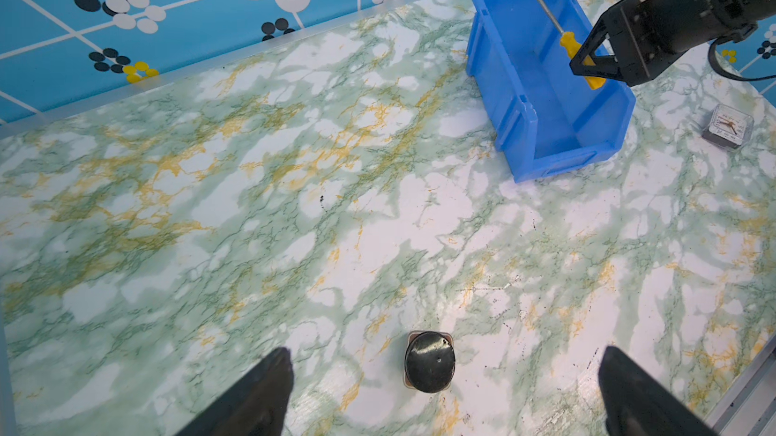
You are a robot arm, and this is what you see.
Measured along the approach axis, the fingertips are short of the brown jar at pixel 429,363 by 0.111 metres.
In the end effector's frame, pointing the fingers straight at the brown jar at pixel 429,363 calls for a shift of 0.005 metres left and 0.154 metres down.
